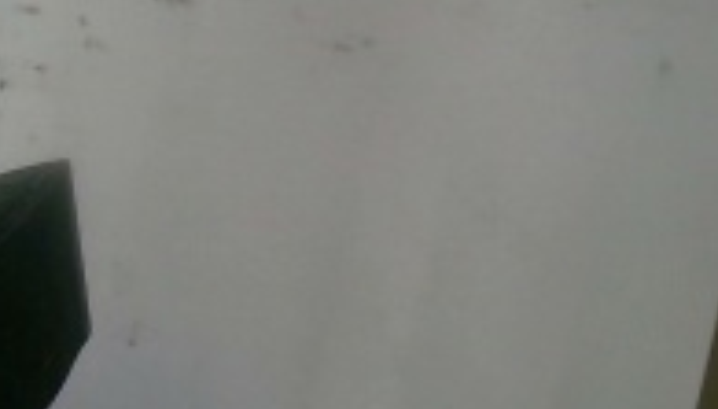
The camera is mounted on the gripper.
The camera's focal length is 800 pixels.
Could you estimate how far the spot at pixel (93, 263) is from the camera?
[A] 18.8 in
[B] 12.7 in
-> [B] 12.7 in
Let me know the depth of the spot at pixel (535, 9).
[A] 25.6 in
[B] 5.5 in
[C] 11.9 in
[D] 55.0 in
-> [C] 11.9 in
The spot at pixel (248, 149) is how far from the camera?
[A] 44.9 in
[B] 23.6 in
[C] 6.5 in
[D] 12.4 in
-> [D] 12.4 in
